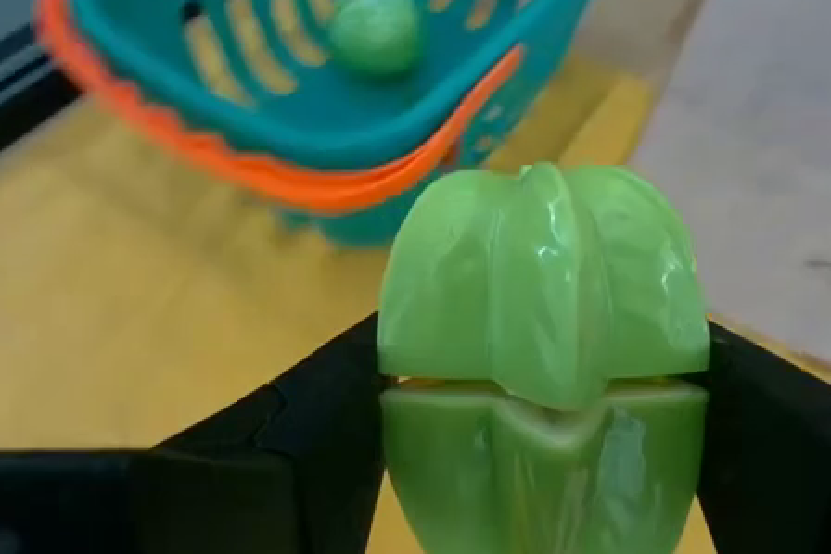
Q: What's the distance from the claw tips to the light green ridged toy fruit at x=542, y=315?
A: 2.8 cm.
